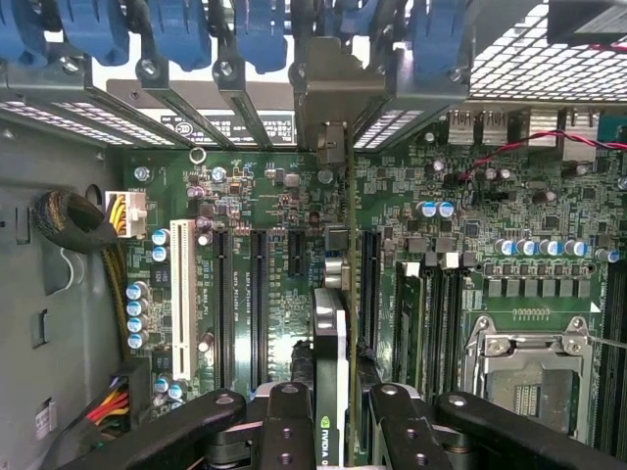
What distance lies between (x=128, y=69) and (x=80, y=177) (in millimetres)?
101

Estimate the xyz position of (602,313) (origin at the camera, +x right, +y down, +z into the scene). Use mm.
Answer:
(169, 44, 223)

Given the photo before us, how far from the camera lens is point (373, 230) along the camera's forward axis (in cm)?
21.2

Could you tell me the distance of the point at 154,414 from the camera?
0.22 meters

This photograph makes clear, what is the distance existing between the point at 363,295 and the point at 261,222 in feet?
0.23

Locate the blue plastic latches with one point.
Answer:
[260,40]

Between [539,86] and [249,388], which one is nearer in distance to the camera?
[539,86]

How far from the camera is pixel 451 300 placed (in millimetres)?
216

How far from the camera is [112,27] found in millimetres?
89

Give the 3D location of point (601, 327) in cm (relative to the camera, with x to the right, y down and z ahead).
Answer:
(16.9, 5.2, 22.4)

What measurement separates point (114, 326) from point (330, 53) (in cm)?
18.7

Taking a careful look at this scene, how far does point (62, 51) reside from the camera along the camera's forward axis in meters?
0.10

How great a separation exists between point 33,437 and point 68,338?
0.132 feet

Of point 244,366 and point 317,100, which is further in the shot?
point 244,366

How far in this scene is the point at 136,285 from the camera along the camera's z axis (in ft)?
0.68

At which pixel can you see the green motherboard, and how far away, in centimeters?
(285, 196), 21.3 centimeters

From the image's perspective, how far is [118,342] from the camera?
0.710ft

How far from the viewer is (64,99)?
10.9cm

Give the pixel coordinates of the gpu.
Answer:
(330, 324)

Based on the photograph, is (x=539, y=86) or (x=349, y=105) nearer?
(x=349, y=105)
